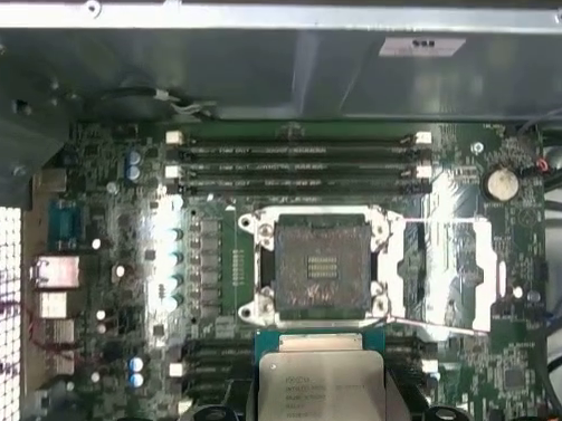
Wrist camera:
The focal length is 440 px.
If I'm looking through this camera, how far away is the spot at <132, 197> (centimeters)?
27.7 cm
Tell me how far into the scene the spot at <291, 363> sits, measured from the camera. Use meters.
0.144 m
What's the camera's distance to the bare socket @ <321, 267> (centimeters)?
27.3 cm
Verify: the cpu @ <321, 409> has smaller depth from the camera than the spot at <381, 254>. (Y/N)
Y
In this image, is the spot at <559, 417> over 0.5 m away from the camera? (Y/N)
N
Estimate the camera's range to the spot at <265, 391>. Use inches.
5.7 in
